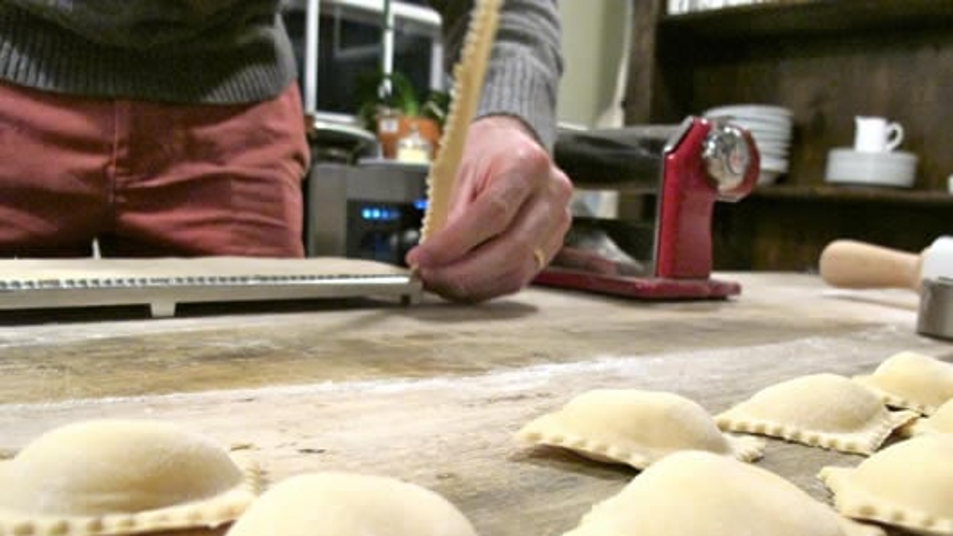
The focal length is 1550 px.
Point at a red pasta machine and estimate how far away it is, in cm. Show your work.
Position in the image: (677, 208)
Edges: (576, 287), (731, 125)
Apparent size = √((731 − 576)² + (287 − 125)²) = 224 px
True size ≈ 16.0 cm
Depth = focal length × true size ÷ apparent size = 1550 × 16.0 ÷ 224 = 110.7 cm
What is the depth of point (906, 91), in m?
1.521
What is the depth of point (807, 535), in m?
0.506
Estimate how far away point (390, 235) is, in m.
1.610
